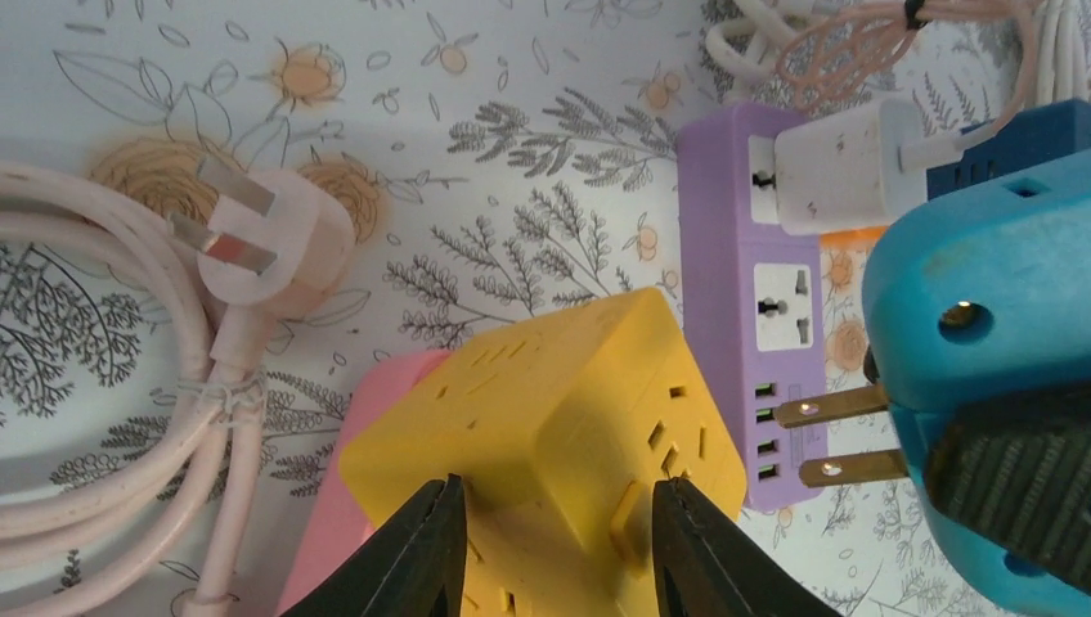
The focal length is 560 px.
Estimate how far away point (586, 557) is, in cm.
9.0
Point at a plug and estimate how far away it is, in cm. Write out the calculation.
Position in the image: (847, 189)
Opposite edges: (842, 112), (858, 227)
Apparent size = √((858 − 842)² + (227 − 112)²) = 116 px
Real size ≈ 4.1 cm
Depth = focal length × real size / apparent size = 560 × 4.1 / 116 = 19.8 cm
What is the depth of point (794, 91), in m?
0.25
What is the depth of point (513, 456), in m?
0.09
